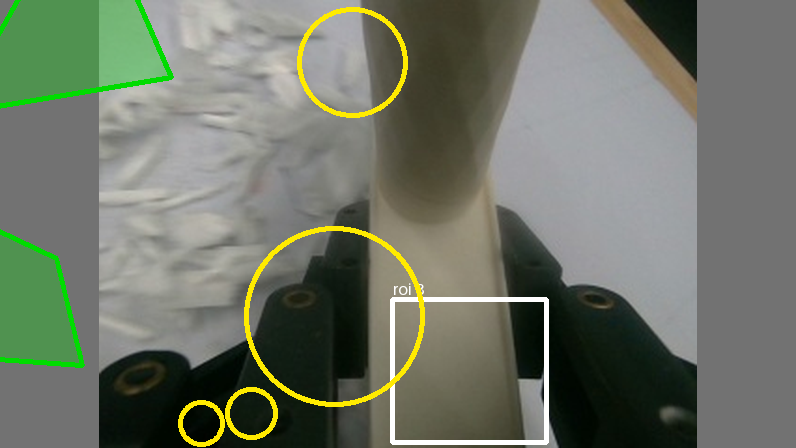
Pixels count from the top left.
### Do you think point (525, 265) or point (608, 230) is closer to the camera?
I'd say point (525, 265).

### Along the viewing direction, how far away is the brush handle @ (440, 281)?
About 8.5cm from the camera.

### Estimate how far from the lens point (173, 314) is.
Estimated at 12.2cm.

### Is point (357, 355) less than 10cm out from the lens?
Yes.

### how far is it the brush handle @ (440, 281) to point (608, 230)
I'd say 16.1cm.

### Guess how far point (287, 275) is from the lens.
Somewhere near 14.1cm.

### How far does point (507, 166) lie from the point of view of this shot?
20.4cm from the camera.

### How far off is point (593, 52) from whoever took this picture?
It's roughly 28.2cm from the lens.

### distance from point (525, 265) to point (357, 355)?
I'd say 3.8cm.

